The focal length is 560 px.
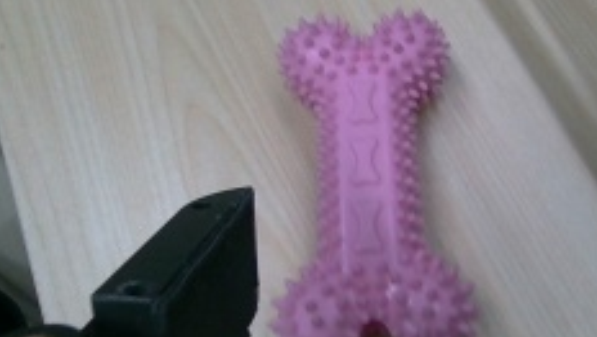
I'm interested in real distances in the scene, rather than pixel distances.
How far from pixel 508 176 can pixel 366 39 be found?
0.221 ft

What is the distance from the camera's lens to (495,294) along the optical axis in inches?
6.72

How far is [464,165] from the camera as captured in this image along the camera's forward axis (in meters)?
0.19

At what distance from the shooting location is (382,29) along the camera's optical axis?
0.18 m

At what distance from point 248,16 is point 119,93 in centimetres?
5.8

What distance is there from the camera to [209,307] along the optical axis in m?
0.08

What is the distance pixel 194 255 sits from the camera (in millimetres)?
79

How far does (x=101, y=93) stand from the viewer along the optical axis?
22.7 centimetres

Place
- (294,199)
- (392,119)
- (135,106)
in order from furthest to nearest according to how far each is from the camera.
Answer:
(135,106)
(294,199)
(392,119)

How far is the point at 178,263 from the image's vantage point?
0.08 metres

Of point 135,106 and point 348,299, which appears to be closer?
point 348,299

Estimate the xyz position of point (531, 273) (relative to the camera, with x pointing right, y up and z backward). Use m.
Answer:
(0.075, -0.034, -0.171)

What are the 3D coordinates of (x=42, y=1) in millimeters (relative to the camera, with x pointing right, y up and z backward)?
(-103, 69, -251)

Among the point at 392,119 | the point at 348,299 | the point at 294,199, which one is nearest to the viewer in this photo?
the point at 348,299

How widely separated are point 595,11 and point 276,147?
134 mm

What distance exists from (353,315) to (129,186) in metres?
0.10

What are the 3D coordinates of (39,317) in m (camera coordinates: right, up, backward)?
(-0.129, -0.076, -0.305)

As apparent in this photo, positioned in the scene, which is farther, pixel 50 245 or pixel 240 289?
pixel 50 245

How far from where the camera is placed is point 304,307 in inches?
5.97

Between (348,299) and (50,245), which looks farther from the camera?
(50,245)

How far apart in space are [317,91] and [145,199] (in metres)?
0.07

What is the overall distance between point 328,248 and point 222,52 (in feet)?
0.33

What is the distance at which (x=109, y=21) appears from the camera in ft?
0.79
